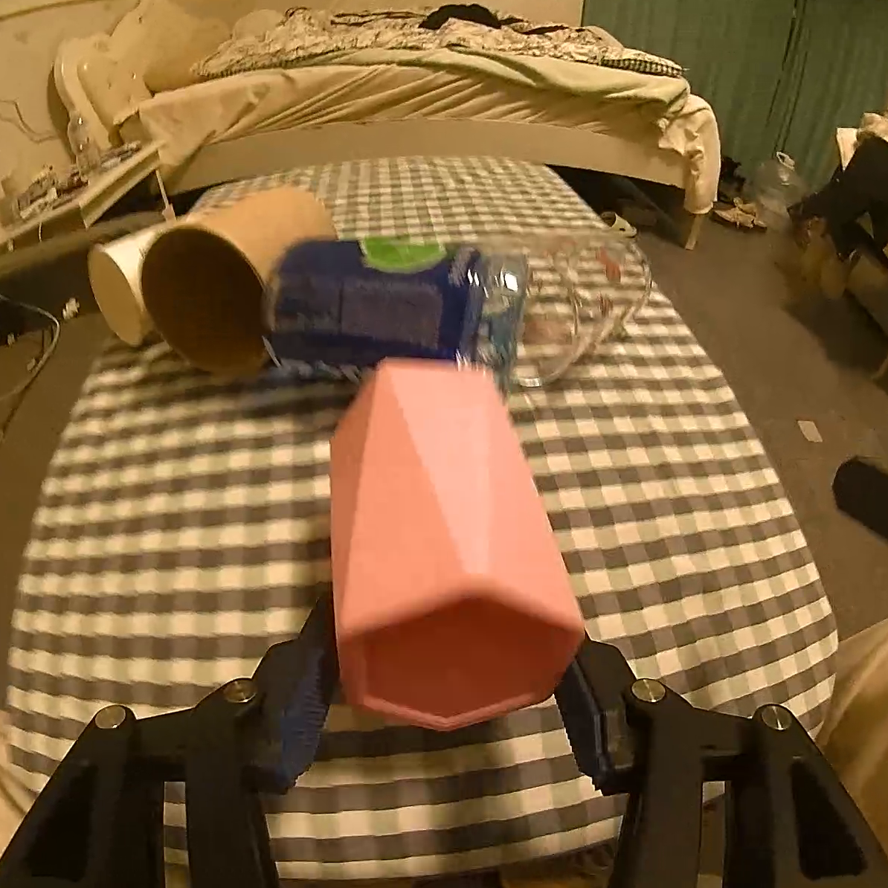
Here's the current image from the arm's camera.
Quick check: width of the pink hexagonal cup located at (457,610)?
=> 4.9 centimetres
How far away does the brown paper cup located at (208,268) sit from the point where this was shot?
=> 21.1 centimetres
